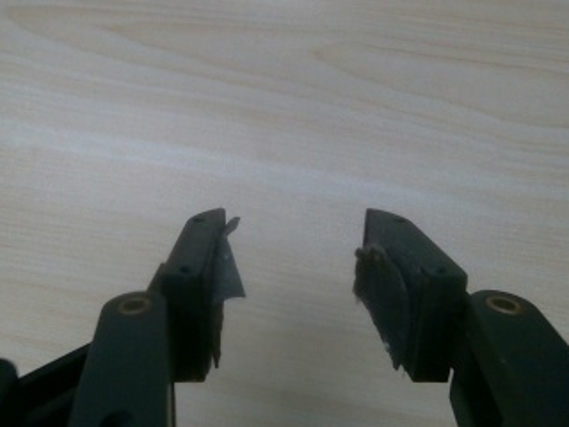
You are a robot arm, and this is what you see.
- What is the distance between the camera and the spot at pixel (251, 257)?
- 153mm
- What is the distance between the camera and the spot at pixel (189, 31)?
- 173mm
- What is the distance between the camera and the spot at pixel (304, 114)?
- 166mm
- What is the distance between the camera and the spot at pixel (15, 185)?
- 156mm
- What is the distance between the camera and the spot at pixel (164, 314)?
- 68mm
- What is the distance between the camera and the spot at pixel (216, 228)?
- 97mm
